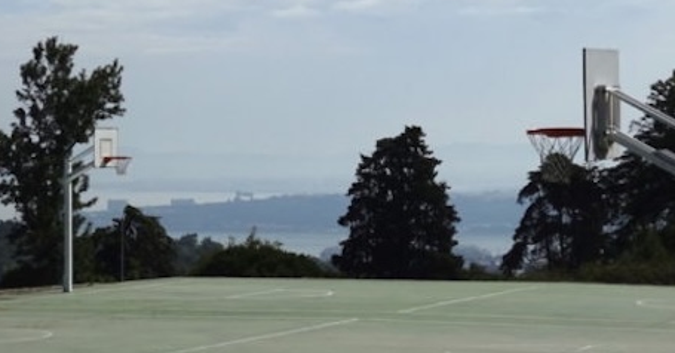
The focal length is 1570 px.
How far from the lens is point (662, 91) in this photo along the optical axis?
65.5 metres

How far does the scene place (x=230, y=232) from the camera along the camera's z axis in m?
56.6

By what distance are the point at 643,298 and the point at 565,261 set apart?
29.3 meters

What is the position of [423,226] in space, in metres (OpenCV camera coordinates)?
(3.24, 1.87, 59.45)

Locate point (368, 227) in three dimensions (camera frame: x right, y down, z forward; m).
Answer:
(1.18, 1.94, 59.59)

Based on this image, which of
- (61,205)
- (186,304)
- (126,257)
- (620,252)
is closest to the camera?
(186,304)

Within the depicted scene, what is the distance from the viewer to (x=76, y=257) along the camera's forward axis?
144ft

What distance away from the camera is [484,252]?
6099 centimetres

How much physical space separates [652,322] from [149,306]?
10.5m

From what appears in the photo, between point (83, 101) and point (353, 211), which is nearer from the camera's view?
point (83, 101)

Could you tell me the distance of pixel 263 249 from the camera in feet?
163

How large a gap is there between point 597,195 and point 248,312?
3555 centimetres

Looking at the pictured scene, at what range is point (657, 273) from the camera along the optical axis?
42022 millimetres

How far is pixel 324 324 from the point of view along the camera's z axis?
28221mm

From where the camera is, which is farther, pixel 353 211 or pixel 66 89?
pixel 353 211

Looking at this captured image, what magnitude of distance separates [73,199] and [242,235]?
33.4 feet

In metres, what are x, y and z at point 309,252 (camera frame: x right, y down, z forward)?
(-0.92, 2.49, 51.27)

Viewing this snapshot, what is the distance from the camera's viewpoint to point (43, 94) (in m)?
44.5

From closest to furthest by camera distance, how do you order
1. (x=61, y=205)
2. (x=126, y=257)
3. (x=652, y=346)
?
(x=652, y=346)
(x=61, y=205)
(x=126, y=257)

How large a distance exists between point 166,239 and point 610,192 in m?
20.3

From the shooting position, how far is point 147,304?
33.3 m

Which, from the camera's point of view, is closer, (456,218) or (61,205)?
(61,205)

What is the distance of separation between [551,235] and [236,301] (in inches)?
1295
